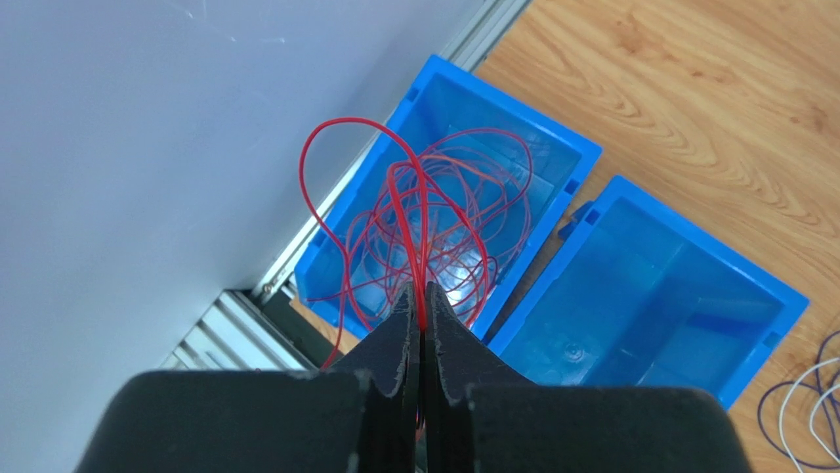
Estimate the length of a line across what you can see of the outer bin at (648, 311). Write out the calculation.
Physical size ~ 15.1 cm
Edges: (551, 261), (743, 387)
Size in pixels = sqrt((743 - 551)**2 + (387 - 261)**2) = 230 px
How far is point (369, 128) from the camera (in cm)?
48.2
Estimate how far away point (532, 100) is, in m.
0.434
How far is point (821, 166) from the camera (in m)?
0.389
